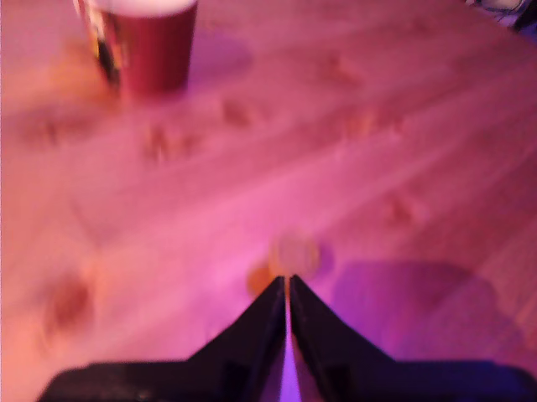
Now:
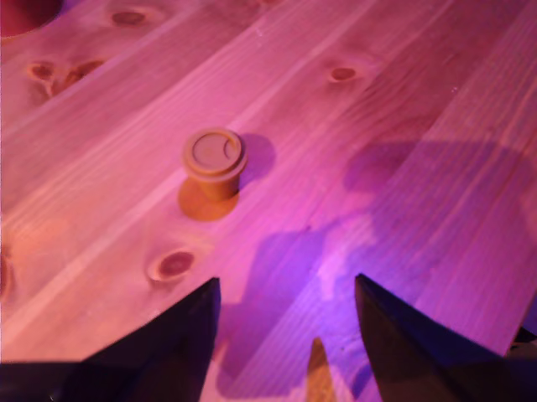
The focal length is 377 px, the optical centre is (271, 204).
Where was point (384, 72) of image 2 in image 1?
[436, 222]
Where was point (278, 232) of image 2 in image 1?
hidden
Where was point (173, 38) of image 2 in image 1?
[269, 145]
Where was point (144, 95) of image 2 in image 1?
[238, 186]
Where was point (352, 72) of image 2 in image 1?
[410, 215]
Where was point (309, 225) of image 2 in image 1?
hidden
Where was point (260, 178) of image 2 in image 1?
[321, 286]
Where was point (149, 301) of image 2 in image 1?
hidden
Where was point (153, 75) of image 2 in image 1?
[248, 171]
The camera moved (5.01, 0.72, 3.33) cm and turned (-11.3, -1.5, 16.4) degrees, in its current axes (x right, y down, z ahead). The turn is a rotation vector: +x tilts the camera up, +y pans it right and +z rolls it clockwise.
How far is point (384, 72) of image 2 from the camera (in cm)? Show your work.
In image 1: (436, 222)
Lens distortion: small
Without the rotation = (436, 222) rotated by (11.3, 1.5, -16.4) degrees = (439, 97)
Shift in x = 439 - 384 = 55 px
Pixels from centre = 439 - 271 = 168 px
Depth = (focal length * move right - pixels from centre * move ahead) / shift = (377 * 5.01 - 168 * 3.33) / 55 = (1888.77 - 559.44) / 55 = 1329.33 / 55 = 24.2 cm
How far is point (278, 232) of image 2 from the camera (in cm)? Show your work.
In image 1: hidden, so can't triangulate
Estimated depth: about 19.1 cm
